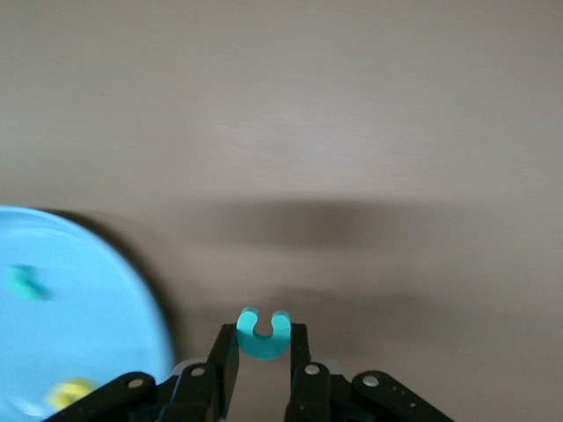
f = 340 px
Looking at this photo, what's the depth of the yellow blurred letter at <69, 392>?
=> 9.0 inches
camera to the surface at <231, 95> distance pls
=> 8.1 inches
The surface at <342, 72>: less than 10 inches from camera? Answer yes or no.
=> yes
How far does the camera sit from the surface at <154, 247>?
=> 8.7 inches
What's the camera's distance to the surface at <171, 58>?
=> 8.2 inches
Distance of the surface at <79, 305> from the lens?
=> 8.8 inches
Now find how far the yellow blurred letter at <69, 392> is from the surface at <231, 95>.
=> 8.8 inches
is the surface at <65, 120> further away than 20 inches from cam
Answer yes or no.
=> no
